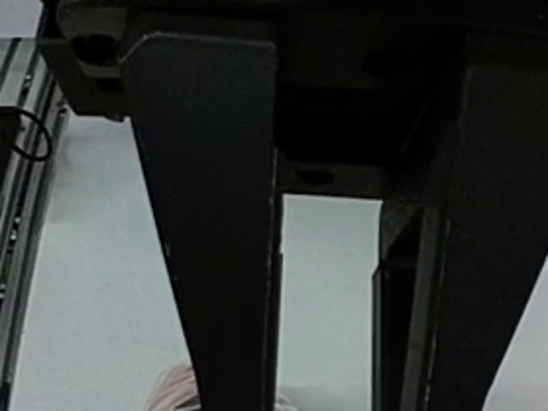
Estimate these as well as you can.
Which is the more distant of the spot at (417, 343) and the spot at (57, 384)?
spot at (57, 384)

Range to the spot at (201, 223), in inches?
3.2

What depth would a depth sensor at the camera report for the spot at (160, 284), in inches?
20.5

From where this photo was taken, how far away is the spot at (429, 215), in inches?
3.6

Could you estimate how far the spot at (165, 219) is from the camera, in inches?
3.3

Checking: how far is the spot at (164, 18) from my camera right now, in inches?
3.2

